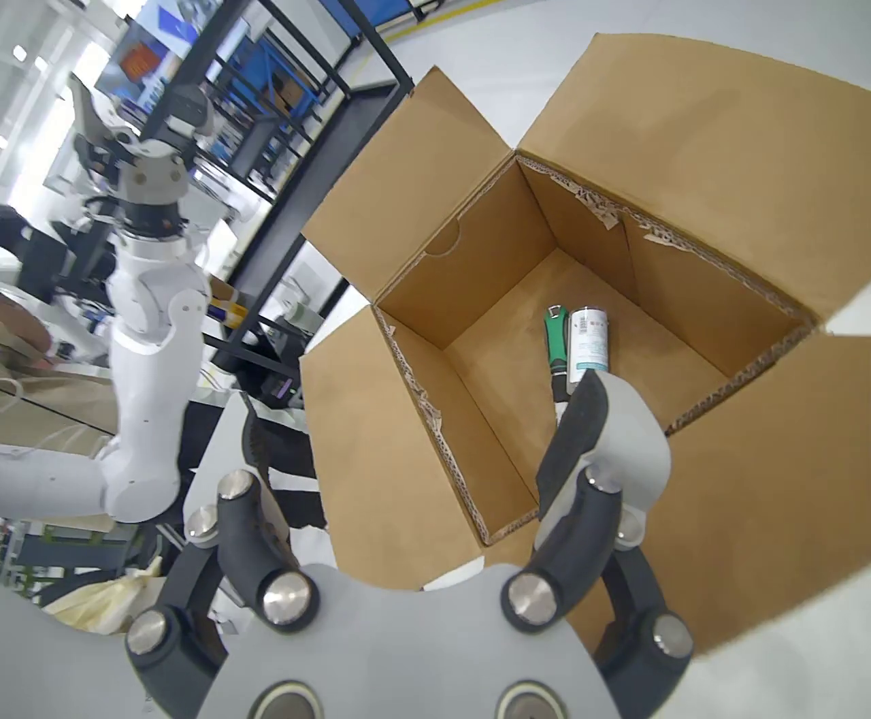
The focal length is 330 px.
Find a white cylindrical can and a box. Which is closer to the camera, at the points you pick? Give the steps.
White cylindrical can: pixel (588, 323), depth ≈ 36.1 cm
Box: pixel (688, 188), depth ≈ 21.1 cm
Depths: 21.1 < 36.1
Closer to the camera: box
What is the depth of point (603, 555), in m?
0.066
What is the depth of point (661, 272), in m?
0.265
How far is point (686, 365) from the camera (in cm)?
32.1
